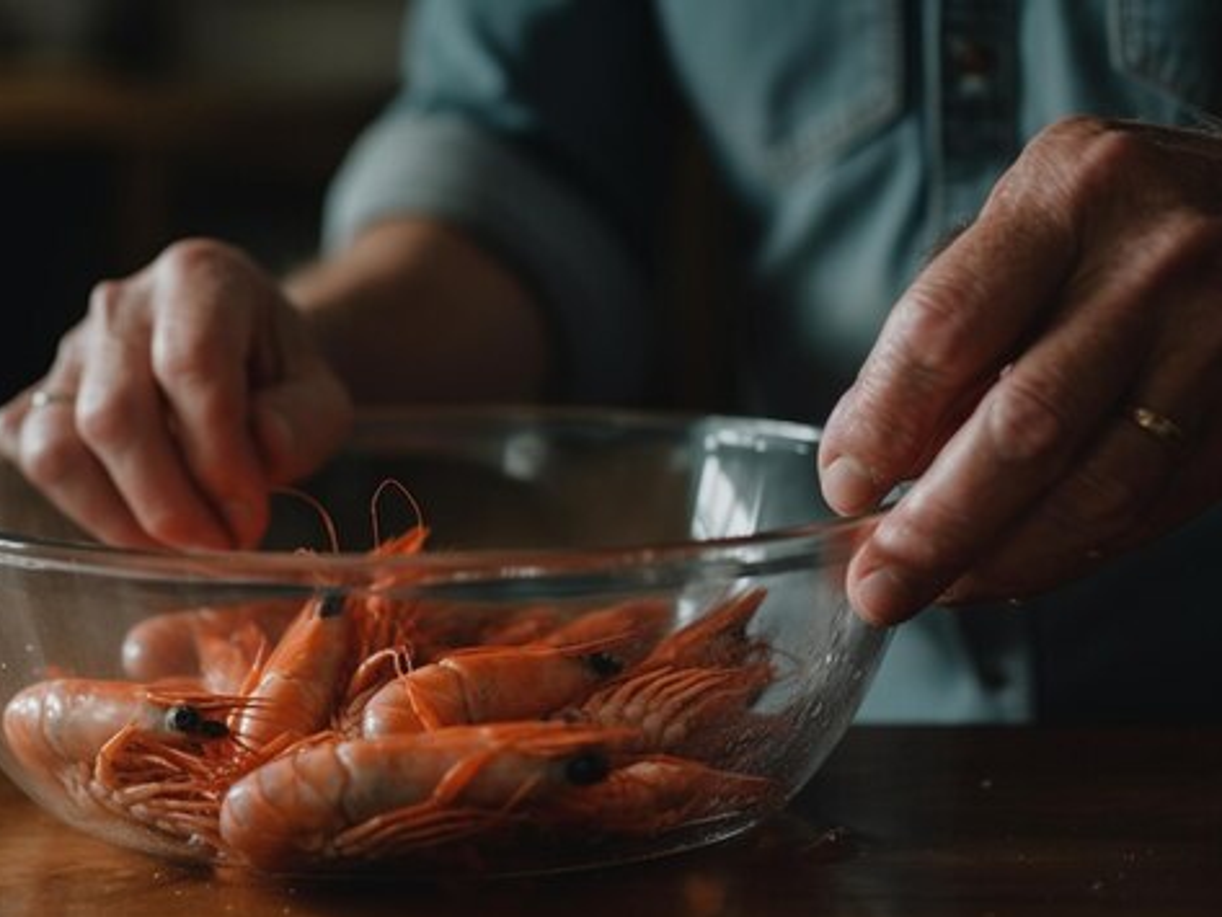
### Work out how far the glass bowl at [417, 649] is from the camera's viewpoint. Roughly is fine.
Close to 771mm.

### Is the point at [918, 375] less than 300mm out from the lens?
no

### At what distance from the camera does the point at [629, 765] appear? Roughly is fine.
Somewhere near 726mm.

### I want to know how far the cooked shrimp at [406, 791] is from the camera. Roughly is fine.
Its depth is about 706mm.

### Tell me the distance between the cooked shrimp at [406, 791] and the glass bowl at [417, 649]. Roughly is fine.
It's about 72mm.

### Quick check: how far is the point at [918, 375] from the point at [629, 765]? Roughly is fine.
About 127mm.

